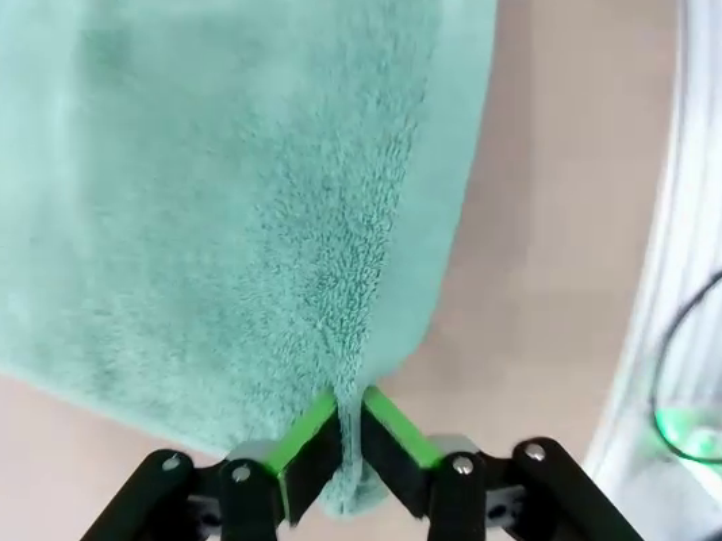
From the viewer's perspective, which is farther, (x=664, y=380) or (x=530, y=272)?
(x=664, y=380)

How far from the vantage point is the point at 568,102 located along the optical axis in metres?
0.18

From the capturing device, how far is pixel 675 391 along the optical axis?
1.243 feet

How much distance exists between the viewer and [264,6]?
0.518ft

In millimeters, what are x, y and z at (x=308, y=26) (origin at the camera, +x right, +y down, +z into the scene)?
(-18, -86, 158)

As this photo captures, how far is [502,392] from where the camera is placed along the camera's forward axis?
0.22 metres

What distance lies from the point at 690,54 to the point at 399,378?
32.7cm

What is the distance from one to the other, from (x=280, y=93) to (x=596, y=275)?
15.3cm

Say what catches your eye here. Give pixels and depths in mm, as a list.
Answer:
- mint green towel (221, 173): 178 mm

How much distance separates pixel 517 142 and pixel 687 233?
9.99 inches

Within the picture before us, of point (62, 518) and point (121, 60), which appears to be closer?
point (121, 60)

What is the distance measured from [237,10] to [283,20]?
0.74 inches

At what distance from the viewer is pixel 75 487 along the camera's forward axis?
0.24 meters

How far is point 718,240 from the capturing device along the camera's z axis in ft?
1.11

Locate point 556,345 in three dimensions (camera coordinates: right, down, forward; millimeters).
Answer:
(90, 34, 213)

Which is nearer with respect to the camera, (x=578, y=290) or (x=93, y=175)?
(x=93, y=175)

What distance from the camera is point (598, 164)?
7.32 inches

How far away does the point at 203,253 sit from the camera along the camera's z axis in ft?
0.61
